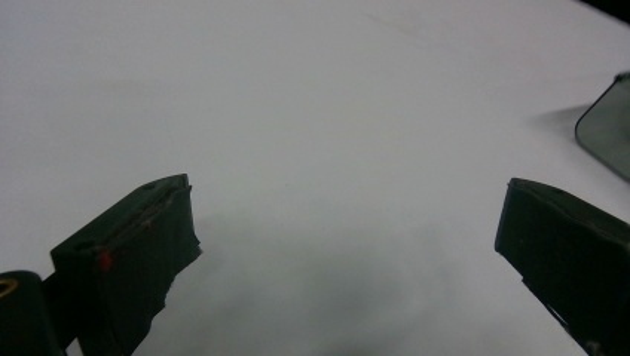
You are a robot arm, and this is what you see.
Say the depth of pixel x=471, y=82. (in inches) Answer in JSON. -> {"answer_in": 10.4}
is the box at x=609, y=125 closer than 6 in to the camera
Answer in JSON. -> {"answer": false}
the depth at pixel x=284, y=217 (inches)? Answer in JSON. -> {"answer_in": 5.5}
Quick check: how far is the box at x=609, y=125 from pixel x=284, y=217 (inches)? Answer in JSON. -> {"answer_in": 8.7}
